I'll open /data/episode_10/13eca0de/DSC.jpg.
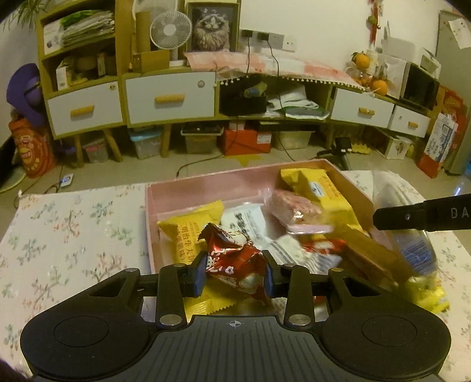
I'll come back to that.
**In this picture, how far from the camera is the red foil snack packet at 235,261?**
128 mm.

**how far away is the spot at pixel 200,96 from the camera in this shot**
808 mm.

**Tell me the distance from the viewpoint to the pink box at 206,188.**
268 mm.

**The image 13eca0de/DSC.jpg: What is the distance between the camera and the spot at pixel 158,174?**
892 mm.

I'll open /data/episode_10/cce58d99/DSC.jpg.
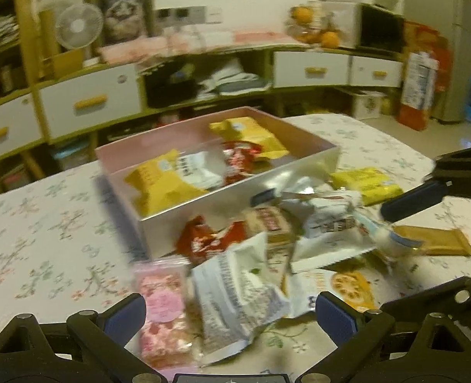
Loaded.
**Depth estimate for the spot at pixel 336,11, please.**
1279 mm.

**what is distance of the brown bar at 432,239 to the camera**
250 mm.

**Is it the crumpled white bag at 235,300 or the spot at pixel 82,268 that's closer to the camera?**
The crumpled white bag at 235,300.

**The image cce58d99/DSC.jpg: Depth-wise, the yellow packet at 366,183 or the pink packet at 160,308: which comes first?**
The pink packet.

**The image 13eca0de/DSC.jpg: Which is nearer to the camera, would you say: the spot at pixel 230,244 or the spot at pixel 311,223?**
The spot at pixel 230,244.

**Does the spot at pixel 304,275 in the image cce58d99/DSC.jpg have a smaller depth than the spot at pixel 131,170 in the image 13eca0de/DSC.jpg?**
Yes.

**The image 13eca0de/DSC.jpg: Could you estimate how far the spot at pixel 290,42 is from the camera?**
940 mm.

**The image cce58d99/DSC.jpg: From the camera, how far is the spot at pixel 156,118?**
1110 mm.

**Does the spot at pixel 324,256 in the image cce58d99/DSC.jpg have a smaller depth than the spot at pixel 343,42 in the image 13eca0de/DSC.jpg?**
Yes.

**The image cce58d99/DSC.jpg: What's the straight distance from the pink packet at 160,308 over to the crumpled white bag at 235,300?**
55 mm.

